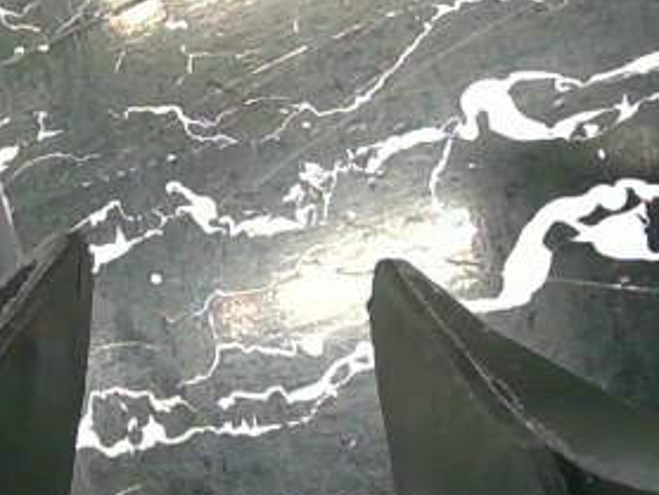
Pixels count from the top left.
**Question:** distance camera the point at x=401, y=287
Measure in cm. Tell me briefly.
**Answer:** The depth is 13.6 centimeters.

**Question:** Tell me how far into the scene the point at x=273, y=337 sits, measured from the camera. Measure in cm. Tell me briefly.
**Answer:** Roughly 30.4 centimeters from the viewpoint.

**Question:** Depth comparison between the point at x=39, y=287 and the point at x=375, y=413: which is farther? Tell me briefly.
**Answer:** The point at x=375, y=413 lies farther out.

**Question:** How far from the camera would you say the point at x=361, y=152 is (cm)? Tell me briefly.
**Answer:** 28.7 centimeters from the camera.

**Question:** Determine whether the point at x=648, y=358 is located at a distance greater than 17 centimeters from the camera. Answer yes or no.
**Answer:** yes

